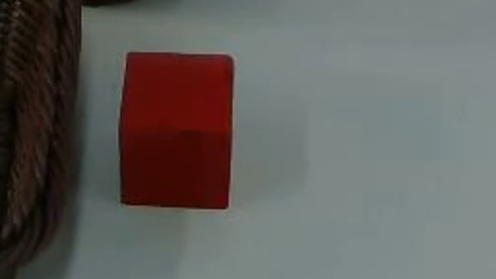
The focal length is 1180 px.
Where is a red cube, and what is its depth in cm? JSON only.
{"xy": [177, 130], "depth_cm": 48.8}
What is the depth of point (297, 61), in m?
0.588
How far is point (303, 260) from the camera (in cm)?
50.3
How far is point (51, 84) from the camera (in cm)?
48.9
